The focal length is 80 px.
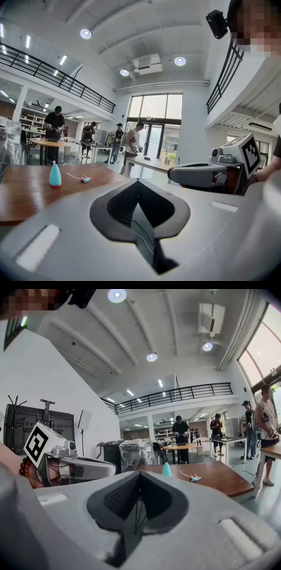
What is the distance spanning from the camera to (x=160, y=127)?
4679mm

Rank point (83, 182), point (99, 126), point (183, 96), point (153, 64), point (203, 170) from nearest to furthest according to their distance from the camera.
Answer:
point (203, 170)
point (83, 182)
point (153, 64)
point (183, 96)
point (99, 126)

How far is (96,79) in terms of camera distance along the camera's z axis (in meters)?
4.10

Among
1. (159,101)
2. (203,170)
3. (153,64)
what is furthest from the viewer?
(159,101)

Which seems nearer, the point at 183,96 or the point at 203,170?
the point at 203,170

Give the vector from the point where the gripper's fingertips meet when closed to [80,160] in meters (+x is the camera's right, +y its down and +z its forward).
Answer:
(-2.391, 0.769, 2.706)

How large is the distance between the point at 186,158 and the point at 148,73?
559.7cm

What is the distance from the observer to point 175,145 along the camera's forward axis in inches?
171.03

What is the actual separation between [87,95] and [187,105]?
18.525 ft

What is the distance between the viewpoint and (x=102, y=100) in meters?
4.81

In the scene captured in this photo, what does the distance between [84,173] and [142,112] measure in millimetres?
5113

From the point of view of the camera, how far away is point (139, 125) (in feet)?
6.84

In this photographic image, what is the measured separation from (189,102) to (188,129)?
152.8 cm

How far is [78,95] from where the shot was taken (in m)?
3.41

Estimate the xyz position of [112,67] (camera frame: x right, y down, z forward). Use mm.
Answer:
(-1813, -4795, 4136)

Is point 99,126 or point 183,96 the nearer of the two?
point 183,96

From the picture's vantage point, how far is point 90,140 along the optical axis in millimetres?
3130

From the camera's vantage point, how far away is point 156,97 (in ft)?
16.25

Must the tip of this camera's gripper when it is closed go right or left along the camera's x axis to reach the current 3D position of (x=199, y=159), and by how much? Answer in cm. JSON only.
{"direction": "right", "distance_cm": 280.9}

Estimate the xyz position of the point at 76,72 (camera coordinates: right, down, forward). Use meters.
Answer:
(-3.776, -3.996, 3.208)

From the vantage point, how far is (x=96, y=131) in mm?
5590

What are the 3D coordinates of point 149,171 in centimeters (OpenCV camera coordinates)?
(43.1, 138.4, 356.5)

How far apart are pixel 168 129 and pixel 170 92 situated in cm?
237.0

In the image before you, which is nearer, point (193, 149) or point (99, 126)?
point (193, 149)

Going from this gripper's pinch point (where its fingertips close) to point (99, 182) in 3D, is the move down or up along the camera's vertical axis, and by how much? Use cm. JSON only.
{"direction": "down", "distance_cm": 29.3}

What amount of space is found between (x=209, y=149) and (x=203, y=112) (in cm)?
190.5

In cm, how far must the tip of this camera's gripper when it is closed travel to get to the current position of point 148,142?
477.1
